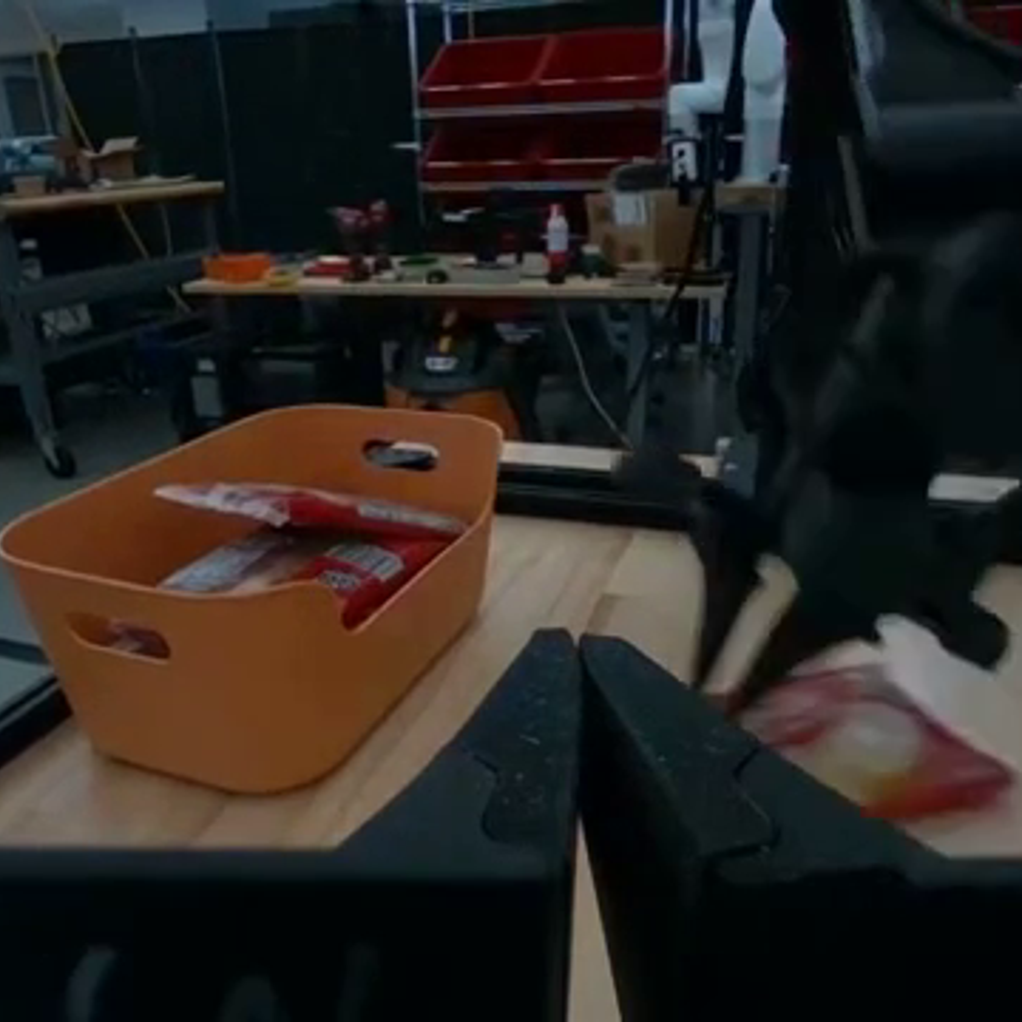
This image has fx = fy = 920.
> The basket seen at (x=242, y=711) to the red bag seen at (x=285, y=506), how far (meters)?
0.126 metres or so.
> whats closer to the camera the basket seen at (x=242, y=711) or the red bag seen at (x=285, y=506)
It's the basket.
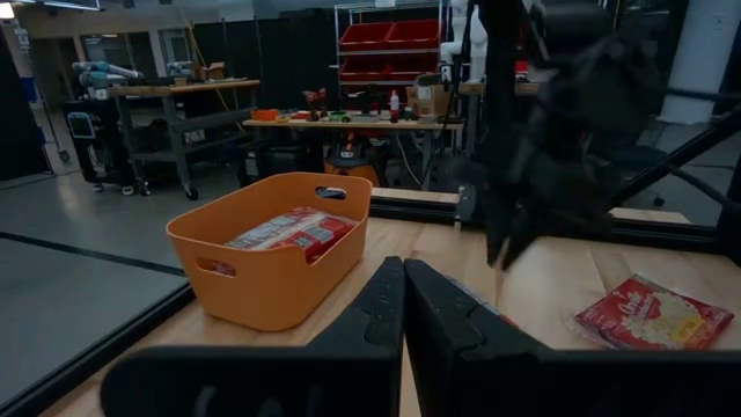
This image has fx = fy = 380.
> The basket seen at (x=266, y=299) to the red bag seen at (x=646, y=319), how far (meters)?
0.457 metres or so.
